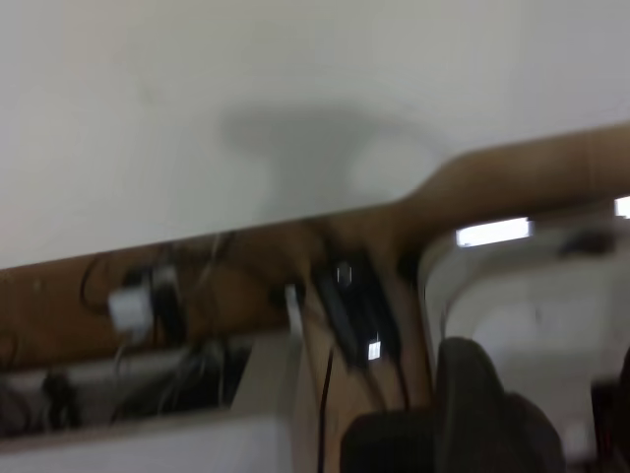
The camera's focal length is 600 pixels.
Say the depth of the spot at pixel (x=450, y=61). Use inches. A rough figure will do. Format: JSON Answer: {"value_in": 16}
Say the depth of the spot at pixel (x=337, y=276). Use inches. A rough figure will do. Format: JSON Answer: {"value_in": 18}
Say the depth of the spot at pixel (x=369, y=64). Use inches. A rough figure will do. Format: JSON Answer: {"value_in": 16}
Say the depth of the spot at pixel (x=393, y=112). Use inches. A rough figure will do. Format: JSON Answer: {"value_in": 17}
Say the depth of the spot at pixel (x=326, y=431). Use inches. A rough figure will do. Format: JSON Answer: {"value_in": 19}
Say the depth of the spot at pixel (x=348, y=287). Use inches. A rough figure will do. Format: JSON Answer: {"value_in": 18}
Give the 3D distance separating the spot at pixel (x=450, y=61) and the spot at pixel (x=326, y=431). Use inches. A rough figure will do. Format: JSON Answer: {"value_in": 11}
